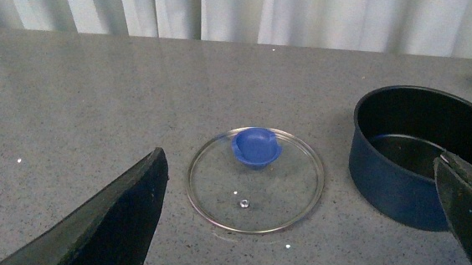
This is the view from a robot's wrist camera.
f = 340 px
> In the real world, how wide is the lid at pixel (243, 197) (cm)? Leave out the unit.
11.7
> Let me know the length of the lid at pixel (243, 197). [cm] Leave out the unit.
16.7
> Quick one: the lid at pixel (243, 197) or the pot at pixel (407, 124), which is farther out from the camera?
pot
